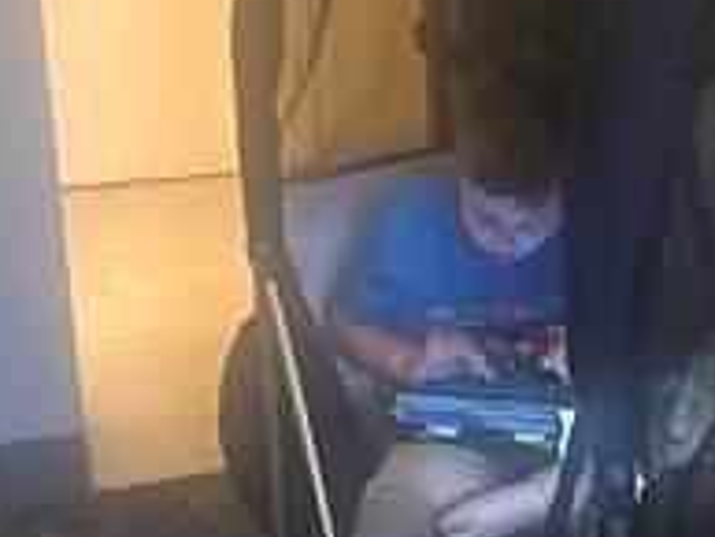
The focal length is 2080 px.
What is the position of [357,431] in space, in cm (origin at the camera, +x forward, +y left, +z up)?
(244, 0, -19)

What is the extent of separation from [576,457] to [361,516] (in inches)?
20.5

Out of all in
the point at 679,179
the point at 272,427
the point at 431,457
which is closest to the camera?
the point at 679,179

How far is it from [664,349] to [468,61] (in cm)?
80

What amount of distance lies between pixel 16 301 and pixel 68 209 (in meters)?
1.74

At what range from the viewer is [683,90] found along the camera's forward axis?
1608 millimetres

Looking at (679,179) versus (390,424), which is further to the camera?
(390,424)

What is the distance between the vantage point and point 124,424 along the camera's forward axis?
3450mm

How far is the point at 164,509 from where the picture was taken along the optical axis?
308 centimetres

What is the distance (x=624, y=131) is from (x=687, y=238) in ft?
0.38

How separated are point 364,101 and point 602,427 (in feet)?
2.90

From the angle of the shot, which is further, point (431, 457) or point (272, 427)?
point (272, 427)

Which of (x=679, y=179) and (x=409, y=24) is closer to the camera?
(x=679, y=179)

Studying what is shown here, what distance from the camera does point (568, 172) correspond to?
1.70 m

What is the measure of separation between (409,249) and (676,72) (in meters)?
0.88

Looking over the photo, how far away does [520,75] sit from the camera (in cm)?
229

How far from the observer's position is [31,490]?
311cm

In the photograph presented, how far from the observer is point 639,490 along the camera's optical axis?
1745 millimetres

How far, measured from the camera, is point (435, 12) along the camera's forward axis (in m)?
2.46

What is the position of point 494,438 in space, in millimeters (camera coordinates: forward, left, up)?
(2214, -146, -182)

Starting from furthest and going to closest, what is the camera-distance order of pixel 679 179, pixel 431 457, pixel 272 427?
1. pixel 272 427
2. pixel 431 457
3. pixel 679 179

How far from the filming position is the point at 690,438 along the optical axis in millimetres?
1725

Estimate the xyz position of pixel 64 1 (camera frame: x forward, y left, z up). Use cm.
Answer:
(474, 66, 60)
